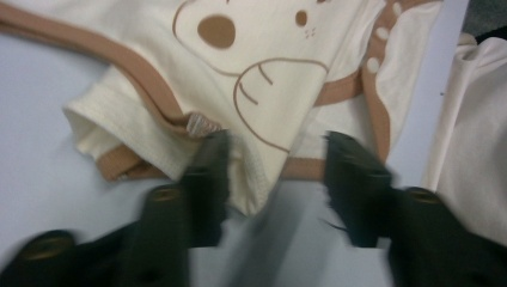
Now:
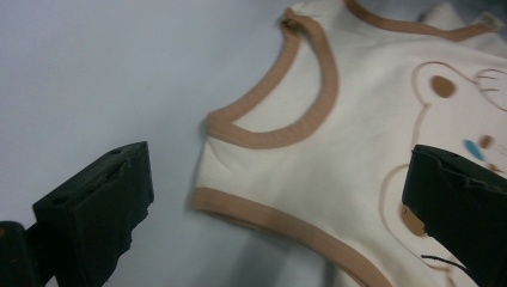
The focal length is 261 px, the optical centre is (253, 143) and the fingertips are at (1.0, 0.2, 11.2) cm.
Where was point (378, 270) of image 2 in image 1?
[147, 62]
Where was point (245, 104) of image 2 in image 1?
out of view
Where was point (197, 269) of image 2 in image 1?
out of view
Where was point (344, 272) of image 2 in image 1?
[113, 65]
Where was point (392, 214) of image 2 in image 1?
[189, 27]
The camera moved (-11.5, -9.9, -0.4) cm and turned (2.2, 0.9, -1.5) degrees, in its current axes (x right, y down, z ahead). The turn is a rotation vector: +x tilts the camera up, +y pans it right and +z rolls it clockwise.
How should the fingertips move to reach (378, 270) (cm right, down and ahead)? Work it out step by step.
Same point in image 1: (147, 62)
Lens distortion: small
With the camera's turn undone = (147, 62) rotated by (-2.2, -0.9, 1.5) degrees = (145, 70)
Shift in x = 145 - 378 = -233 px
Pixels from centre = 145 - 253 = -108 px
Depth = (focal length * move right - pixels from centre * move ahead) / shift = (261 * (-11.5) - (-108) * (-0.4)) / (-233) = (-3001.5 - 43.2) / (-233) = -3044.7 / (-233) = 13.1 cm
Right of the camera = (x - centre x) * depth / focal length = (378 - 253) * 13.1 / 261 = 6.3 cm
Down from the camera = (y - centre y) * depth / focal length = (270 - 143) * 13.1 / 261 = 6.4 cm
From the fingertips = (right, down, depth) - fingertips = (6.3, 6.4, 13.1) - (1.0, 0.2, 11.2) = (5.3, 6.2, 1.9) cm
Between the fingers? no
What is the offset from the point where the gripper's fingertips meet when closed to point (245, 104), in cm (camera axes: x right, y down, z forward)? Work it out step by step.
Same point in image 1: out of view, so can't triangulate
Depth: about 17.4 cm
Right of the camera = (x - centre x) * depth / focal length = (245 - 253) * 17.4 / 261 = -0.5 cm
Down from the camera = (y - centre y) * depth / focal length = (104 - 143) * 17.4 / 261 = -2.6 cm
From the fingertips = (right, down, depth) - fingertips = (-0.5, -2.6, 17.4) - (1.0, 0.2, 11.2) = (-1.5, -2.8, 6.2) cm
Between the fingers? no
